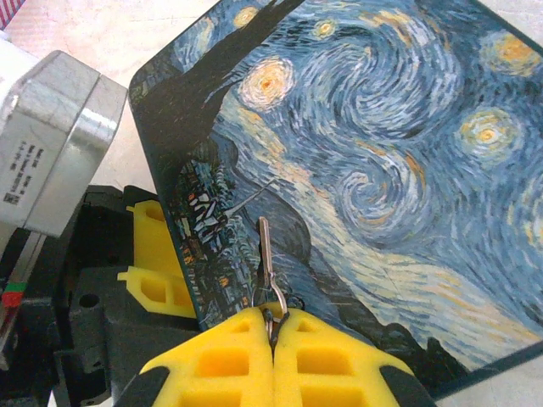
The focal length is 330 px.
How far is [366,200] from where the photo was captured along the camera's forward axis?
9.7 centimetres

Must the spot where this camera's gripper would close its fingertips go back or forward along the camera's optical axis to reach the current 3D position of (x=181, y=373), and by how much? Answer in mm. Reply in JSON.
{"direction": "back", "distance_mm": 30}

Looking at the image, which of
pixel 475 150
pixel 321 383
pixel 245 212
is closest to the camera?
pixel 321 383

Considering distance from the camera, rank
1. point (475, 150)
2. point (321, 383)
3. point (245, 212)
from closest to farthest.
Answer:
1. point (321, 383)
2. point (475, 150)
3. point (245, 212)

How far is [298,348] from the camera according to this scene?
7.1 cm

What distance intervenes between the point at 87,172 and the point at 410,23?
11.1cm

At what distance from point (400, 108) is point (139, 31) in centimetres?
29.8

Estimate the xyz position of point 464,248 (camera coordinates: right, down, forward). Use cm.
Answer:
(4.9, 1.1, 8.2)

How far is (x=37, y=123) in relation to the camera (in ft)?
0.269

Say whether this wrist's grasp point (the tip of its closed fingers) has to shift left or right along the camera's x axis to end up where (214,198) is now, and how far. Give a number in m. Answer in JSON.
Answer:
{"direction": "left", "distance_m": 0.021}

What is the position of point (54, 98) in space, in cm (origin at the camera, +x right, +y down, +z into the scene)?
(-5.3, -2.6, 8.2)

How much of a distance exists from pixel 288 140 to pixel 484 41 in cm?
6.4

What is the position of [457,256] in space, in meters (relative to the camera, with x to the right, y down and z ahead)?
(0.047, 0.013, 0.082)

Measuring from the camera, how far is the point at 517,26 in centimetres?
16.8

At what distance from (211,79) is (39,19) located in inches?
16.66

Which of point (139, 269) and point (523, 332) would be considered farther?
point (139, 269)

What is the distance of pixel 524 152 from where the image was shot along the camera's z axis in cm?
8.3

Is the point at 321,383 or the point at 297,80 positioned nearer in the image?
the point at 321,383

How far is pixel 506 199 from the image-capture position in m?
0.081

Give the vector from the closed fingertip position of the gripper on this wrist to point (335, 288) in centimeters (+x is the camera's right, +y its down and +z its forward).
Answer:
(1.8, -1.1, 0.1)

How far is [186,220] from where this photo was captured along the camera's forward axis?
0.408 ft

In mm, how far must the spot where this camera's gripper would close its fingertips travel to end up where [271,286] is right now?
13

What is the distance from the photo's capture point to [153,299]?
4.71 inches

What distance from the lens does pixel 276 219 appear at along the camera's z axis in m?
0.108

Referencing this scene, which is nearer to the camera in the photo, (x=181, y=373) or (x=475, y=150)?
(x=181, y=373)

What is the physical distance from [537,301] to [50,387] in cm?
14.5
